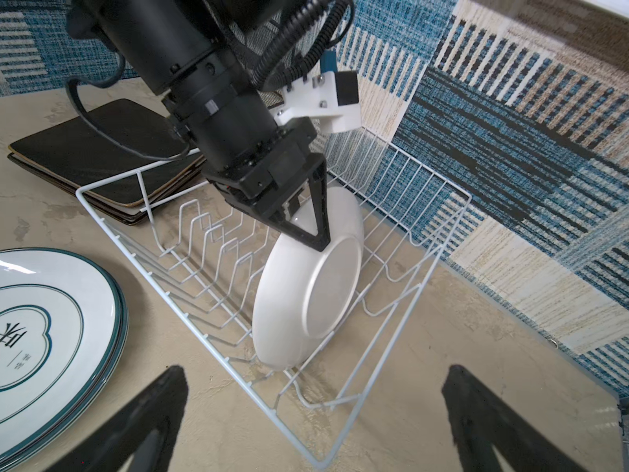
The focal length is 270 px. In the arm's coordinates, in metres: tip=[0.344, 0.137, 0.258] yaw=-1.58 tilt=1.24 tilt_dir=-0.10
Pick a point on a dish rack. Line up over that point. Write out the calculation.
Dish rack: pixel (203, 251)
Where the gripper would land: (252, 463)
Error right in the image ≈ -0.106 m
Error up in the image ≈ 0.226 m
Image right, in the arm's axes = (cos(yaw), sin(yaw)) = (cos(-1.58), sin(-1.58)) = (-0.009, -1.000)
Image up, in the arm's axes = (-sin(yaw), cos(yaw)) = (1.000, -0.009)
Move = error right × image right + error up × image up = -0.106 × (-0.009, -1.000) + 0.226 × (1.000, -0.009) = (0.227, 0.104) m
Goal = tip + move = (0.344, 0.137) + (0.227, 0.104) = (0.571, 0.241) m
Distance to move = √(0.227² + 0.104²) = 0.250 m
Lined up before the move (within 0.02 m)? 0.250 ≥ 0.02, so no
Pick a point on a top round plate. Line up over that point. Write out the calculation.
Top round plate: pixel (33, 312)
Where the gripper would land: (252, 463)
Error right in the image ≈ -0.252 m
Error up in the image ≈ 0.116 m
Image right, in the arm's axes = (cos(yaw), sin(yaw)) = (cos(-1.58), sin(-1.58)) = (-0.009, -1.000)
Image up, in the arm's axes = (-sin(yaw), cos(yaw)) = (1.000, -0.009)
Move = error right × image right + error up × image up = -0.252 × (-0.009, -1.000) + 0.116 × (1.000, -0.009) = (0.118, 0.251) m
Goal = tip + move = (0.344, 0.137) + (0.118, 0.251) = (0.462, 0.388) m
Distance to move = √(0.118² + 0.251²) = 0.277 m
Lined up before the move (within 0.02 m)? 0.277 ≥ 0.02, so no
